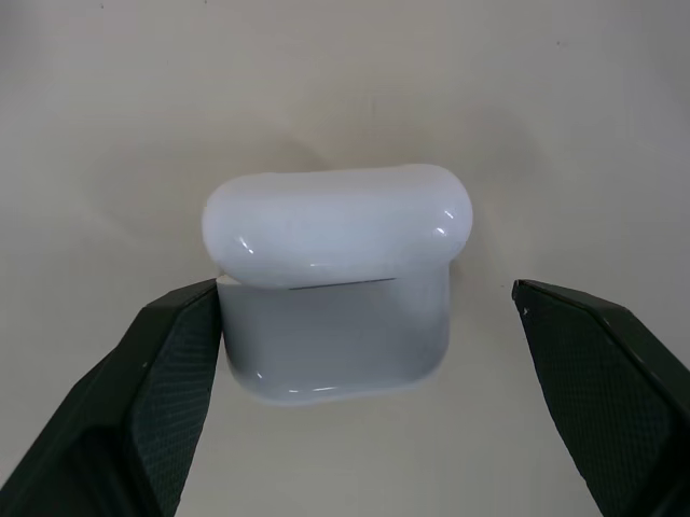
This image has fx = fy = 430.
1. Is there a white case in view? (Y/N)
Y.
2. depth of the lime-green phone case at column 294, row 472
No lime-green phone case in this image.
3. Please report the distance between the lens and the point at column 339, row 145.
10.3 cm.
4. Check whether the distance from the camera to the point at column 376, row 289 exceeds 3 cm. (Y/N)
Y.
